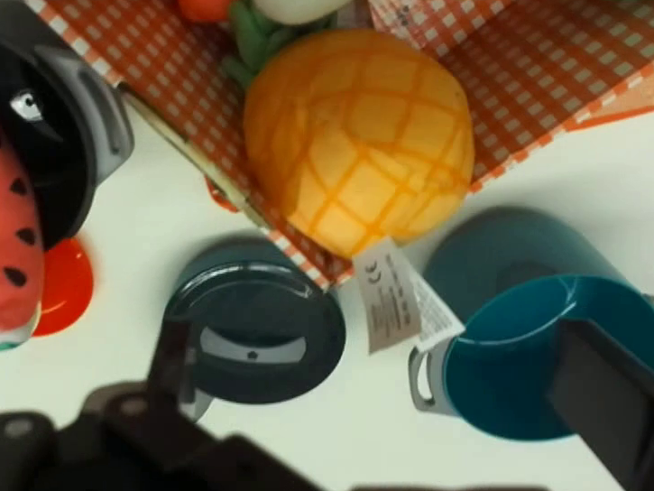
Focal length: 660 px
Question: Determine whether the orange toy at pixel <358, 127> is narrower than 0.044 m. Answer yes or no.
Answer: No.

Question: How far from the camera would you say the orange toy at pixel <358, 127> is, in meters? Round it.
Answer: Around 0.23 m.

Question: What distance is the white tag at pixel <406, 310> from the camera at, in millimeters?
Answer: Around 231 mm.

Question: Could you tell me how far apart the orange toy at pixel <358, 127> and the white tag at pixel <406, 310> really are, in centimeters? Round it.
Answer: Around 7 cm.

